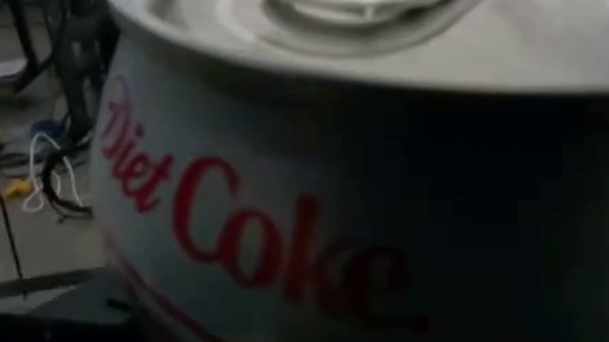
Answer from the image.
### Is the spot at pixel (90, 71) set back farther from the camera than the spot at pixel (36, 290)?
yes

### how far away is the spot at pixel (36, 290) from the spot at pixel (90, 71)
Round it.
I'd say 5 ft.

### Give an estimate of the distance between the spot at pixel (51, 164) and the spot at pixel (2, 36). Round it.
Around 7 ft.

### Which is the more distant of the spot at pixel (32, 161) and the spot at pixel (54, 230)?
The spot at pixel (32, 161), I'd say.

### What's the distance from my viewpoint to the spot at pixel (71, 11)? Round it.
Approximately 8 ft.

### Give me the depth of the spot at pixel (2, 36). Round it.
Around 11 ft.

